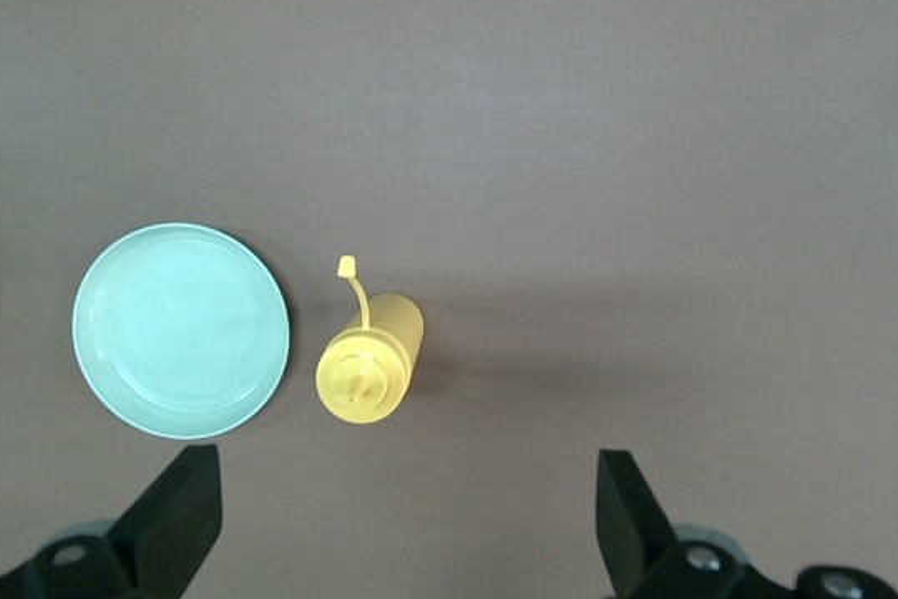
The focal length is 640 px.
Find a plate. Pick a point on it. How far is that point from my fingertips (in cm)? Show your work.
Where the fingertips would meet: pixel (414, 465), depth ≈ 16.4 cm
Plate: pixel (181, 329), depth ≈ 59.1 cm
Ahead = object depth − fingertip depth = 59.1 − 16.4 = 42.7 cm
Right of the fingertips ≈ -24.4 cm
Down from the fingertips ≈ 3.0 cm
Straight-line distance = √(ahead² + right² + down²) = √(42.7² + (-24.4)² + 3.0²) = 49.3 cm
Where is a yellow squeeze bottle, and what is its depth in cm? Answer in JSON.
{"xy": [366, 365], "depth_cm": 42.5}
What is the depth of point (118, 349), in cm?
58.9
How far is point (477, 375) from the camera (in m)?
0.597
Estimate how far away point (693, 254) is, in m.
0.584
